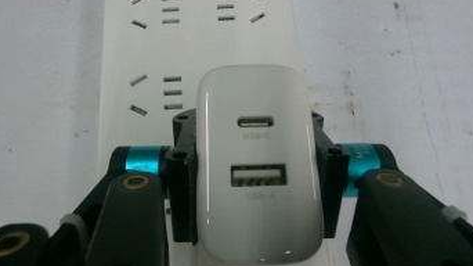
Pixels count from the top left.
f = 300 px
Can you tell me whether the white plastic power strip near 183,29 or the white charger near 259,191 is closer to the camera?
The white charger, I think.
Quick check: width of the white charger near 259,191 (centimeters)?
Around 3.3cm, I'd say.
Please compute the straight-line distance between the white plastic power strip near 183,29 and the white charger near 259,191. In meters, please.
Roughly 0.088m in a straight line.
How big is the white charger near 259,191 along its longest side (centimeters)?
Looks like 5.9cm.
